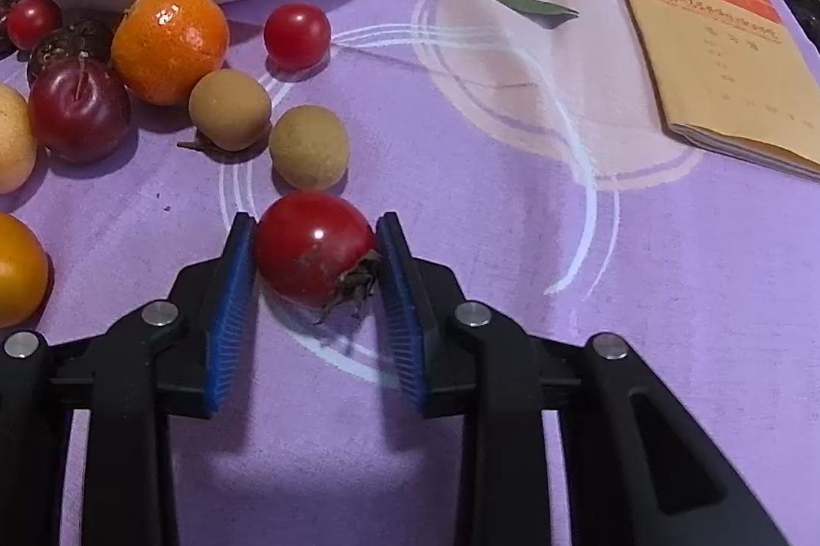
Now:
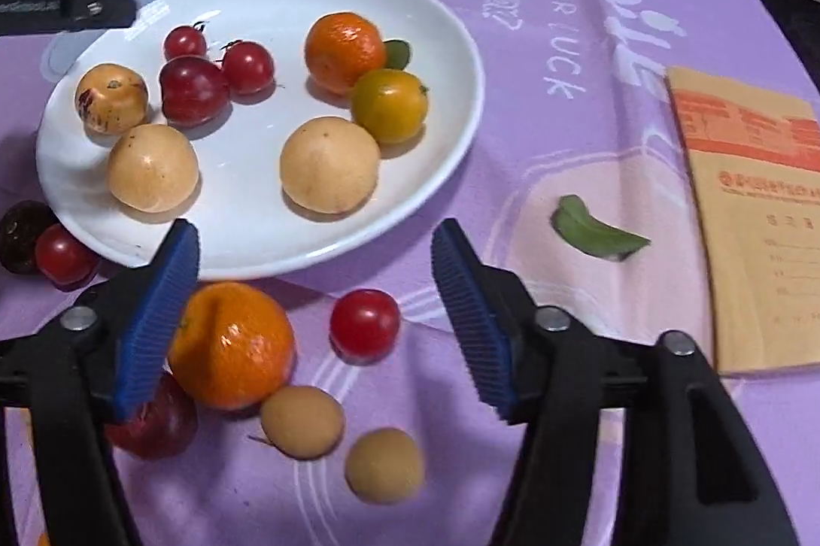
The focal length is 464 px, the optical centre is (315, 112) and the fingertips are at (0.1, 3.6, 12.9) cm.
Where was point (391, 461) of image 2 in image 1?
[315, 128]
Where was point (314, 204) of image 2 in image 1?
out of view
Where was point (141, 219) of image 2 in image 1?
out of view
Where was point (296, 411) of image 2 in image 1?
[223, 83]
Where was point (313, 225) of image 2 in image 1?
out of view
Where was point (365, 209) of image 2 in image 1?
out of view
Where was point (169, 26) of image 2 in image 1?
out of view
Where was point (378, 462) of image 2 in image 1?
[302, 126]
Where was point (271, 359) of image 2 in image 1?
[203, 43]
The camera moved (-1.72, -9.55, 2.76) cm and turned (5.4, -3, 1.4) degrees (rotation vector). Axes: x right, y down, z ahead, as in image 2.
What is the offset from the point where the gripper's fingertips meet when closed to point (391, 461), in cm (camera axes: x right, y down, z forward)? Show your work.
In image 1: (315, 128)
Lens distortion: too large to triangulate
Depth by eye ≈ 11.6 cm
Right of the camera ≈ 2.4 cm
Down from the camera ≈ 11.2 cm
From the fingertips = (right, down, depth) - fingertips = (2.4, 11.2, 11.6) - (0.1, 3.6, 12.9) = (2.3, 7.6, -1.3) cm
If I closed now, would that point be between the fingertips? no
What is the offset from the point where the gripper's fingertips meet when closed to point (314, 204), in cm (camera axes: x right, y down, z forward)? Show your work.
In image 1: out of view, so can't triangulate
Depth by eye ≈ 19.9 cm
Right of the camera = (x - centre x) * depth / focal length = (314 - 315) * 19.9 / 464 = 0.0 cm
Down from the camera = (y - centre y) * depth / focal length = (204 - 112) * 19.9 / 464 = 3.9 cm
From the fingertips = (right, down, depth) - fingertips = (0.0, 3.9, 19.9) - (0.1, 3.6, 12.9) = (-0.1, 0.3, 7.0) cm
If I closed now, would that point be between the fingertips? no
